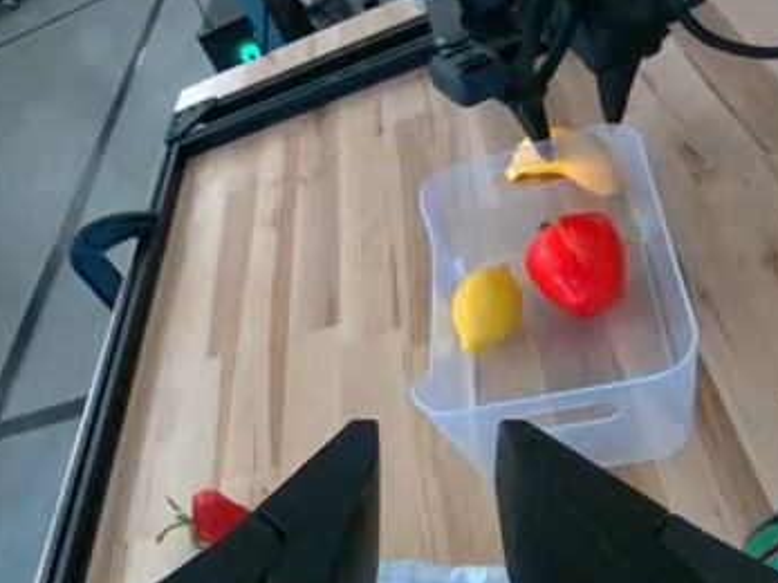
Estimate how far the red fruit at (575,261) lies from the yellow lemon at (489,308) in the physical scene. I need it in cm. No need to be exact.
6 centimetres.
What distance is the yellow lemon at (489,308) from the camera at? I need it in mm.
467 millimetres.
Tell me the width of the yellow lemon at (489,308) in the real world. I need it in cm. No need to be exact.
5 centimetres.
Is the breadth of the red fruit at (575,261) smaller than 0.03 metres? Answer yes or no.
No.
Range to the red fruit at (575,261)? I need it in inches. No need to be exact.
17 inches.
